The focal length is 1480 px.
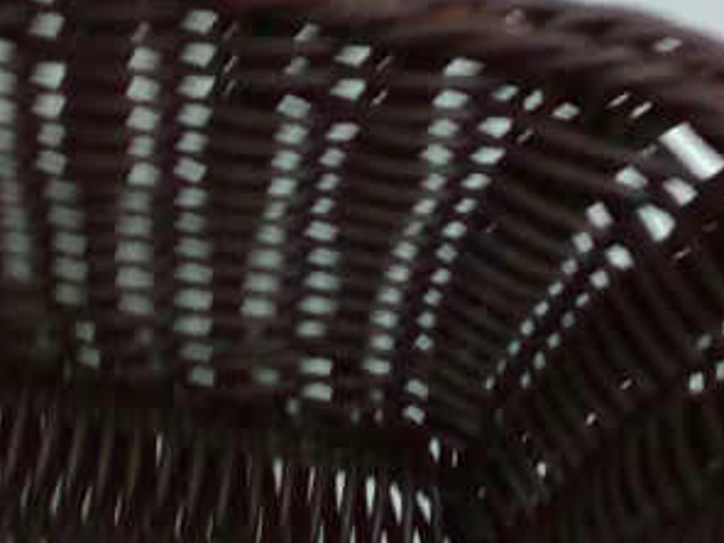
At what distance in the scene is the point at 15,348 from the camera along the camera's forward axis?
0.34 metres

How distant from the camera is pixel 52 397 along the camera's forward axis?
1.111 feet

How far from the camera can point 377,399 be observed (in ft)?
1.14

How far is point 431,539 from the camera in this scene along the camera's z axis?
1.118ft
